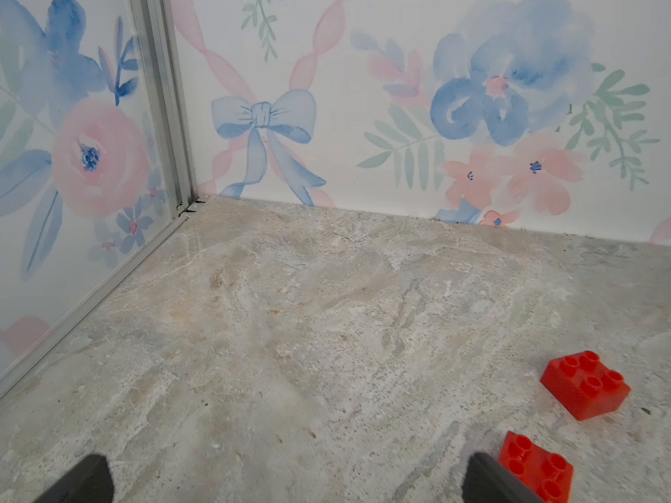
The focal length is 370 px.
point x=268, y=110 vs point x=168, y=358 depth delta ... 204mm
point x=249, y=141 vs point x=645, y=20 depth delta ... 111mm
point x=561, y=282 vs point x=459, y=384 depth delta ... 105mm
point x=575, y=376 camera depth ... 262mm
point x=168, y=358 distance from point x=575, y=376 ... 282mm
